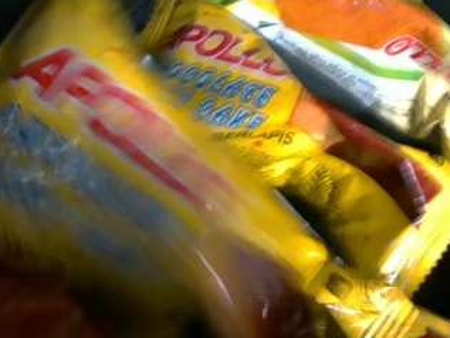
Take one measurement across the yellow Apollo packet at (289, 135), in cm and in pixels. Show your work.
Actual size: about 9.5 cm
Opposite edges: (143, 34), (447, 244)
Size in pixels = sqrt((447 - 143)^2 + (244 - 34)^2) = 369 px
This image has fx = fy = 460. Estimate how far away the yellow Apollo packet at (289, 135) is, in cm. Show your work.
Depth = focal length * actual size / size in pixels = 460 * 9.5 / 369 = 11.8 cm
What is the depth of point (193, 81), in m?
0.112
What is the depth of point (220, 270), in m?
0.079
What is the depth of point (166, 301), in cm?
8.1
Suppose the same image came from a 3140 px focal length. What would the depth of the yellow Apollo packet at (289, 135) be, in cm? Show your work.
Depth = focal length * actual size / size in pixels = 3140 * 9.5 / 369 = 80.8 cm
